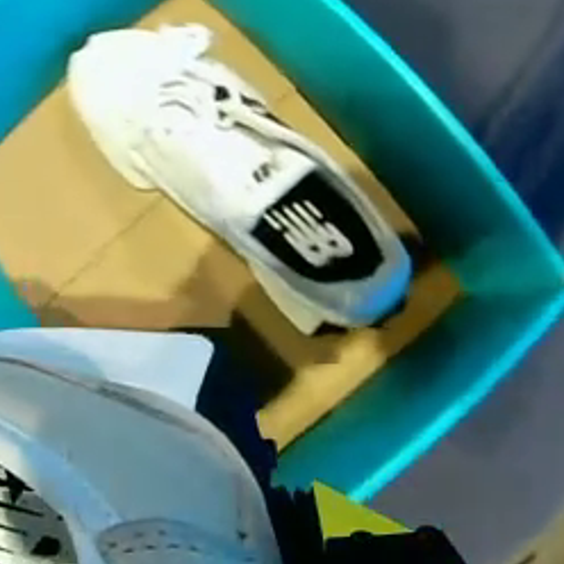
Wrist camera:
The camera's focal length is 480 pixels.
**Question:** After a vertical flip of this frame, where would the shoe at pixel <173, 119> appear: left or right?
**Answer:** Left.

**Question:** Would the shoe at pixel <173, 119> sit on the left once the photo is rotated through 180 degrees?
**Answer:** No.

